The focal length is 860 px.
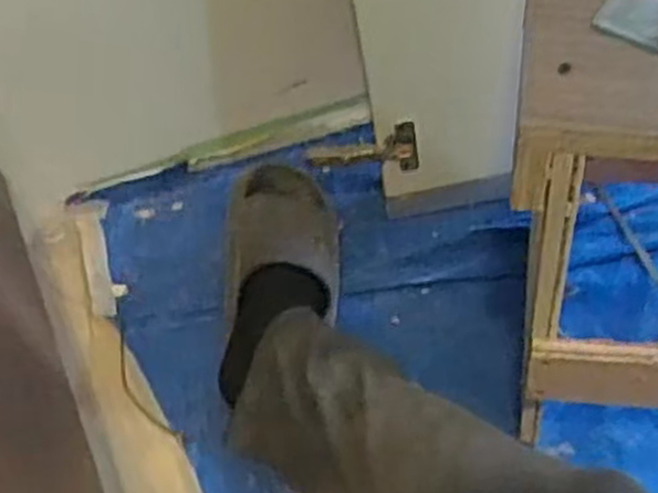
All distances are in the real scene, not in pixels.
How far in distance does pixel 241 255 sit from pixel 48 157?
0.250 meters

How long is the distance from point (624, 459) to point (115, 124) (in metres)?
0.645

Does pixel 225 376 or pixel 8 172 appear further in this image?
pixel 8 172

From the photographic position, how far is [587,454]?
0.794 meters

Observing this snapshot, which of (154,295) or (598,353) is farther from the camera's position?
(154,295)

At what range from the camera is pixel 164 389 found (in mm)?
902

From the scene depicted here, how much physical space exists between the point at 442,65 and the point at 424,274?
0.718ft

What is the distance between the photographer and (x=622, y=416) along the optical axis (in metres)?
0.806

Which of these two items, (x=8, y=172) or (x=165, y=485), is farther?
(x=8, y=172)

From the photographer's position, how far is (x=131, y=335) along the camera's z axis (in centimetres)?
95.1

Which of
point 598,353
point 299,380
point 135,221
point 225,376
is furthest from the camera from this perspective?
point 135,221

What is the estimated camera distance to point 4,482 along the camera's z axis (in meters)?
0.531

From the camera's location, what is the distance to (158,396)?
89.8 cm

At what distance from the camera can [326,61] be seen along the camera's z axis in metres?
0.988

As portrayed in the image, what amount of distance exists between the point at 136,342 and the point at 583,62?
60.1 centimetres

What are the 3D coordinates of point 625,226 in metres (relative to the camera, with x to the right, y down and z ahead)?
(0.337, -0.026, 0.952)

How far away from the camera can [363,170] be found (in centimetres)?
105.0

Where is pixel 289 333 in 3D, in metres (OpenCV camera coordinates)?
(-0.035, 0.080, 0.795)

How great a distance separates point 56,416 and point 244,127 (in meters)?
0.433

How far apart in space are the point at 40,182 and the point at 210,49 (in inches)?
9.17

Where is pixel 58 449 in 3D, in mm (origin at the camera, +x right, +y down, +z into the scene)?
(-197, 152, 666)

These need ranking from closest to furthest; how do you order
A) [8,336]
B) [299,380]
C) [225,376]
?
1. [8,336]
2. [299,380]
3. [225,376]

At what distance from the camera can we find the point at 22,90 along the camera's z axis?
984 mm
